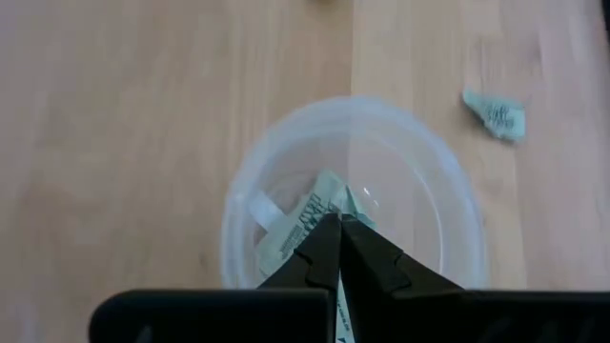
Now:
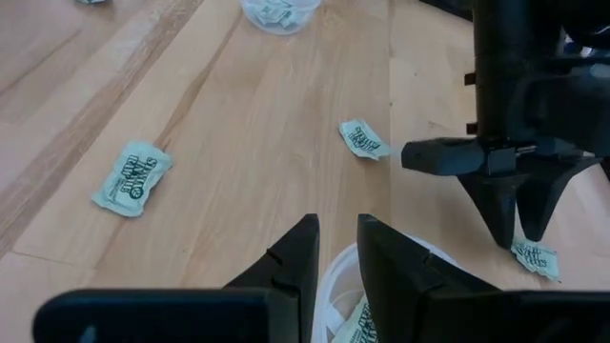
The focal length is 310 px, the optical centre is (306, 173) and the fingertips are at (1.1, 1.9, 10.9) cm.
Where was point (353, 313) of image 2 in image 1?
[297, 207]
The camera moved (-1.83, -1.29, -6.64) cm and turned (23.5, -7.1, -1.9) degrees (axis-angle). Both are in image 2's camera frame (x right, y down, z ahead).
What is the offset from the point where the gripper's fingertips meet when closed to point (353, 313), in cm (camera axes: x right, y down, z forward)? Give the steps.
In image 1: (297, 207)
Lens distortion: small
Corrected for the turn = (297, 207) rotated by (-23.5, 7.1, 1.9) degrees = (334, 351)
Shift in y = 351 - 313 = 38 px
Pixels from centre = 351 - 173 = 178 px
Depth = (focal length * move down - pixels from centre * move ahead) / shift = (310 * (-1.29) - 178 * (-6.64)) / 38 = (-399.9 - (-1181.92)) / 38 = 782.02 / 38 = 20.6 cm
Right of the camera = (x - centre x) * depth / focal length = (353 - 306) * 20.6 / 310 = 3.1 cm
Down from the camera = (y - centre y) * depth / focal length = (313 - 173) * 20.6 / 310 = 9.3 cm
From the fingertips = (right, down, depth) - fingertips = (3.1, 9.3, 20.6) - (1.1, 1.9, 10.9) = (2.0, 7.4, 9.7) cm
If I closed now, would that point be between the fingertips? no
